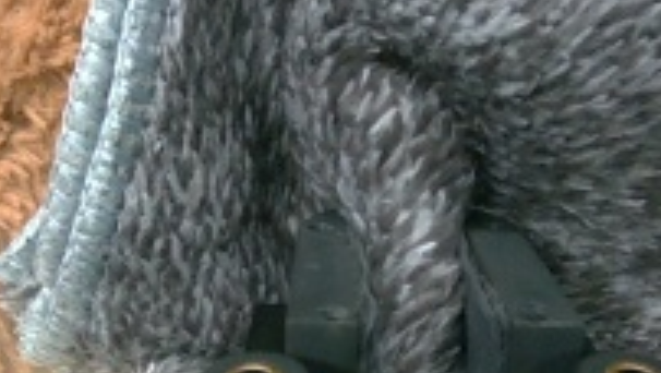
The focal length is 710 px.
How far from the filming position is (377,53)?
3.61 inches

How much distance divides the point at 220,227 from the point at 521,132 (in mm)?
42

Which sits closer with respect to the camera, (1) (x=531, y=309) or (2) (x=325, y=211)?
(1) (x=531, y=309)

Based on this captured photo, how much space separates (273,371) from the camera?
0.234 feet

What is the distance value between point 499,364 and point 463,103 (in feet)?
0.110

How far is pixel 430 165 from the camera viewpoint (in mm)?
91

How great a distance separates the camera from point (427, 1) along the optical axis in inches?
3.40

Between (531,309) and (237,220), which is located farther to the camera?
(237,220)

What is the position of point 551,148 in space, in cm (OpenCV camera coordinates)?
(2.8, -0.5, 9.0)

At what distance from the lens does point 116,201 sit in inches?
3.65

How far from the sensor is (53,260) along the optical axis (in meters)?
0.097

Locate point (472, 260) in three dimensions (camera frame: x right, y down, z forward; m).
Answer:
(0.018, 0.009, 0.089)

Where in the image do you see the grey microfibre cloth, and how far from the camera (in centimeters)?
(561, 37), 9.1 centimeters

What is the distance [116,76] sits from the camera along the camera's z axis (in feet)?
0.292

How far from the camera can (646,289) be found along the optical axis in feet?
0.311

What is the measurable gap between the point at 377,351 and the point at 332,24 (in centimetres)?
4.2
